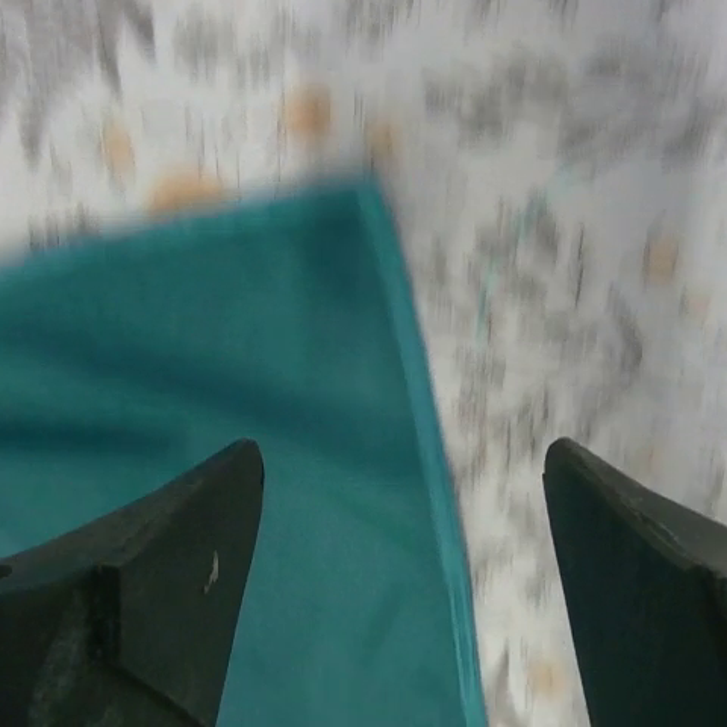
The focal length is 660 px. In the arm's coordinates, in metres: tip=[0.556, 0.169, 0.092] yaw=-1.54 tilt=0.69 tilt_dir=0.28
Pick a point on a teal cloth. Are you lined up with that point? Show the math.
Teal cloth: at (0, 409)
Spot straight below the gripper: (453, 374)
Offset right in the image ≈ -0.188 m
Offset up in the image ≈ -0.022 m
Image right, in the arm's axes = (cos(yaw), sin(yaw)) = (cos(-1.54), sin(-1.54)) = (0.031, -1.000)
Image up, in the arm's axes = (-sin(yaw), cos(yaw)) = (1.000, 0.031)
Move = offset right × image right + offset up × image up = -0.188 × (0.031, -1.000) + (-0.022) × (1.000, 0.031) = (-0.028, 0.187) m
Goal = tip + move = (0.556, 0.169) + (-0.028, 0.187) = (0.528, 0.356) m
Distance to move = √((-0.028)² + 0.187²) = 0.189 m
Lined up (within 0.02 m)? 0.189 ≥ 0.02, so no
